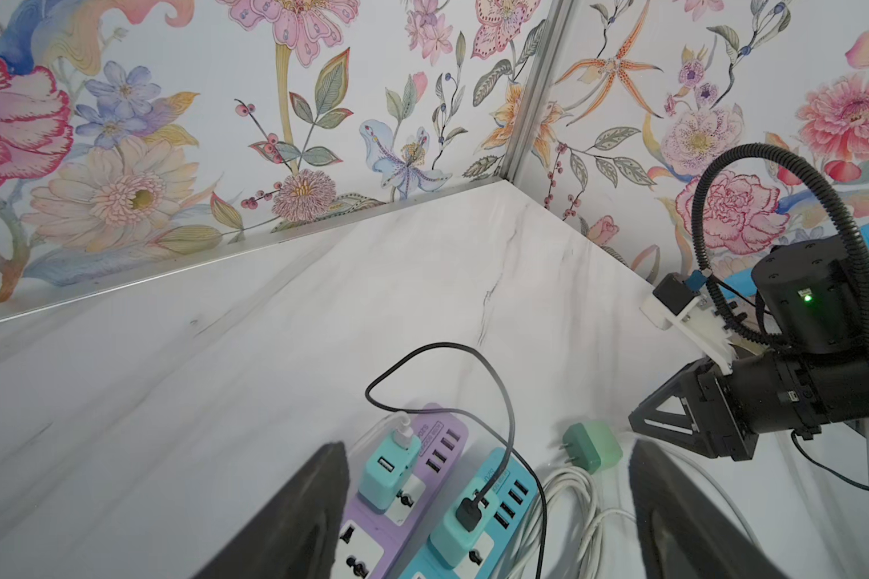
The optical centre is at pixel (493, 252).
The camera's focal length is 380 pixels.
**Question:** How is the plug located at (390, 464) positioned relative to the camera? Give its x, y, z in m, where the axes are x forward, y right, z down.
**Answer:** (0.270, -0.070, 0.142)

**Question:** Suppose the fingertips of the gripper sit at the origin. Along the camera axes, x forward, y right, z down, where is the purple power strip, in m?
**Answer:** (0.178, -0.082, 0.140)

